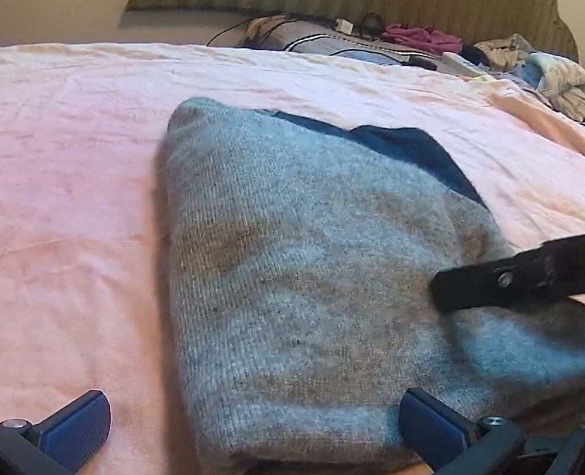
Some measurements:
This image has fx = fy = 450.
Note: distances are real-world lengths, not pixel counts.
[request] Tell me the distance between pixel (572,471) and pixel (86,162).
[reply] 29.8 cm.
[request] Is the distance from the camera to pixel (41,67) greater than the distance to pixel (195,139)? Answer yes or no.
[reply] Yes.
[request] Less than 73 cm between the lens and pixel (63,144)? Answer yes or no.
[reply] Yes.
